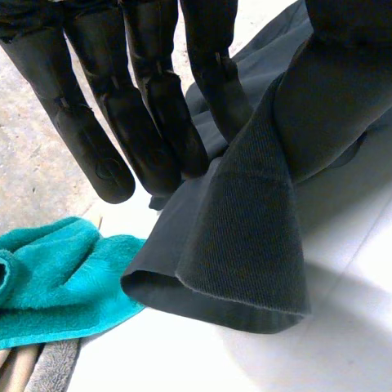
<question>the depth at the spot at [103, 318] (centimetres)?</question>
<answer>about 28.8 centimetres</answer>
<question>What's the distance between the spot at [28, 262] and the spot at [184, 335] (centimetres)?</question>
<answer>about 19.9 centimetres</answer>
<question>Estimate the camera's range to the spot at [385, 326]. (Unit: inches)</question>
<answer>about 5.5 inches</answer>
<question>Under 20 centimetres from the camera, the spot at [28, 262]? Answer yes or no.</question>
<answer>no</answer>
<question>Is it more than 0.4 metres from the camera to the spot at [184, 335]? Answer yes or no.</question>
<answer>no</answer>
